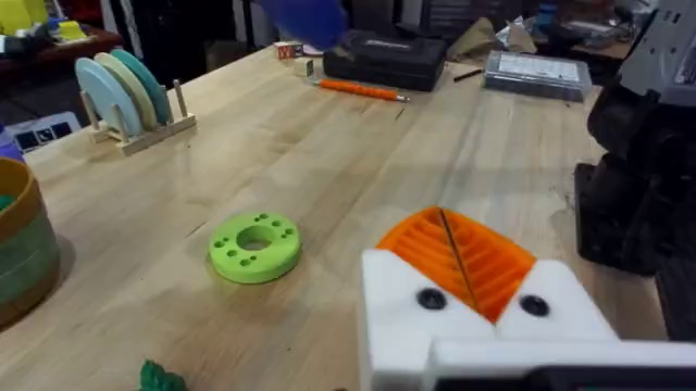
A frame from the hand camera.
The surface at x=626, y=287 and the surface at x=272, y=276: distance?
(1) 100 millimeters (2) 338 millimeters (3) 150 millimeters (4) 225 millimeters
2
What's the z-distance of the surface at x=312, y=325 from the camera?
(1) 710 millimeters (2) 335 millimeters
2
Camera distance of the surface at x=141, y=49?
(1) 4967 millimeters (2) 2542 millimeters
2
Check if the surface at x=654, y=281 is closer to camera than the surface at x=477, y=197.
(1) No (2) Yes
2
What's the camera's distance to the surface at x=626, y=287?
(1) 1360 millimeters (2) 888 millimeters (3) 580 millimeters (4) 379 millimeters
4
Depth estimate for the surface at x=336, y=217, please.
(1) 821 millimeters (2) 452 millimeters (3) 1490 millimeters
2
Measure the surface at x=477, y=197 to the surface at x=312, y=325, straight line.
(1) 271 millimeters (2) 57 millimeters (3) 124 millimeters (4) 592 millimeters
1
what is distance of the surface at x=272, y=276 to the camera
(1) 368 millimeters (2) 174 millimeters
1
